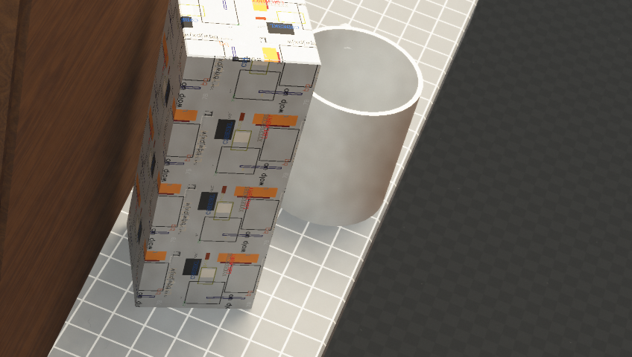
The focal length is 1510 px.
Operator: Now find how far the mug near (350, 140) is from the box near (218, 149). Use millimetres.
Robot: 137 mm
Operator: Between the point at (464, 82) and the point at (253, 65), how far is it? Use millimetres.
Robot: 1643 mm
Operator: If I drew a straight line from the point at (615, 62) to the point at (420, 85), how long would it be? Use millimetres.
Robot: 1641 mm
